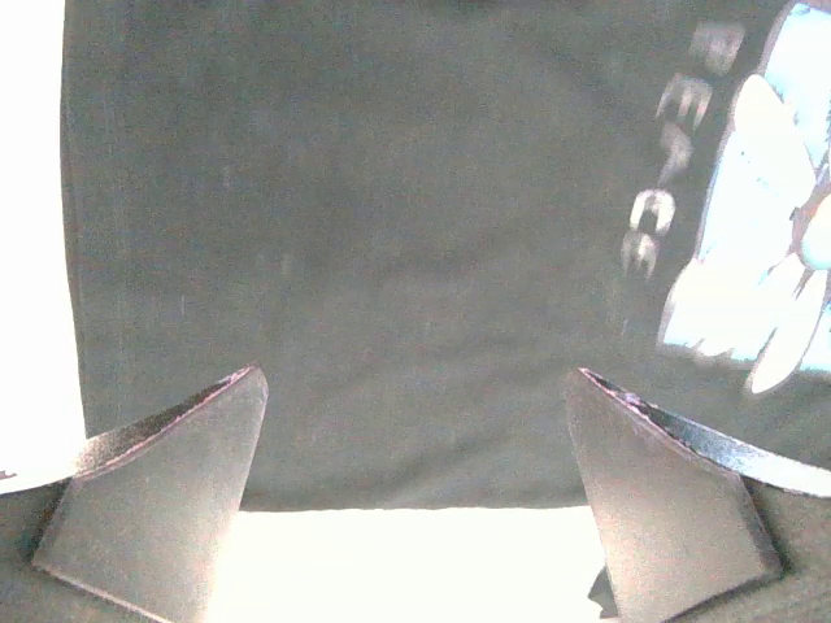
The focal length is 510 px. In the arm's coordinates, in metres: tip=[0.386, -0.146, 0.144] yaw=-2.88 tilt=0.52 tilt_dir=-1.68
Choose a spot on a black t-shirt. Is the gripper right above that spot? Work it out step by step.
Black t-shirt: pixel (391, 204)
Where the gripper would land: (366, 255)
Offset right in the picture ≈ 0.013 m
Offset up in the picture ≈ 0.026 m
Picture right, in the arm's axes = (cos(yaw), sin(yaw)) = (cos(-2.88), sin(-2.88)) = (-0.966, -0.259)
Picture up, in the arm's axes = (-sin(yaw), cos(yaw)) = (0.259, -0.966)
Move = offset right · picture right + offset up · picture up = 0.013 · (-0.966, -0.259) + 0.026 · (0.259, -0.966) = (-0.006, -0.028) m
Goal = tip + move = (0.386, -0.146) + (-0.006, -0.028) = (0.380, -0.174) m
Distance to move = √((-0.006)² + (-0.028)²) = 0.029 m
Lined up (within 0.02 m)? 0.029 ≥ 0.02, so no
